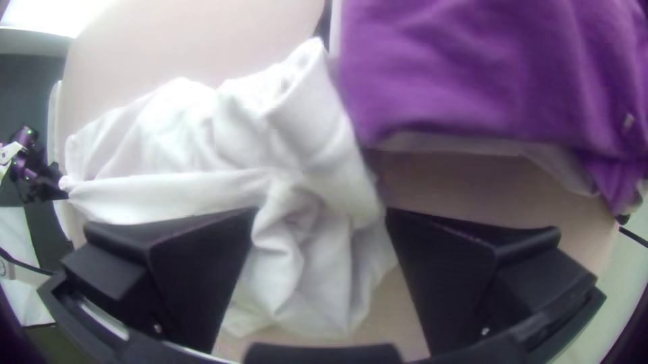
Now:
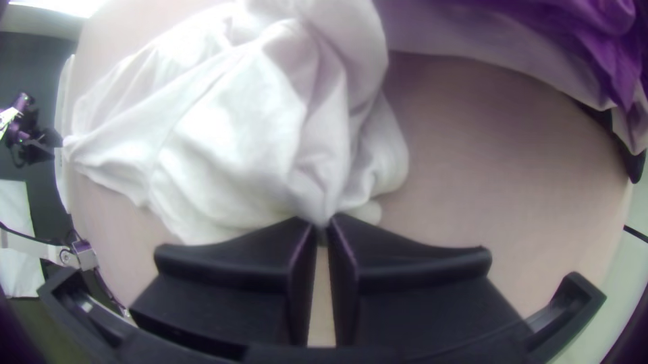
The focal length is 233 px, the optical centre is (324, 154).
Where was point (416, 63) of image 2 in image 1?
[410, 152]
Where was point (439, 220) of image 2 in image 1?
hidden
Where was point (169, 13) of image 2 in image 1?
[148, 64]
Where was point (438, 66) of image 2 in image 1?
[433, 154]
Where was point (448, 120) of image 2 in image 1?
[438, 208]
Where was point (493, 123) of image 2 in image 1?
[481, 206]
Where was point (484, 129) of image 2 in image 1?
[473, 212]
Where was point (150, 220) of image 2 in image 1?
hidden
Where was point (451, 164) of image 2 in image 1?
hidden
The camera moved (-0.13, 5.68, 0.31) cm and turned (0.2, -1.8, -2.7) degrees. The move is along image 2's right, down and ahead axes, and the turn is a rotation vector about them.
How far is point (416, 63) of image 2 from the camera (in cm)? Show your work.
Same point in image 1: (410, 152)
Lens distortion: too large to triangulate
Estimated depth ≈ 12.4 cm
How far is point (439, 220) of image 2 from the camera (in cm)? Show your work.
Same point in image 1: hidden, so can't triangulate
Estimated depth ≈ 12.7 cm
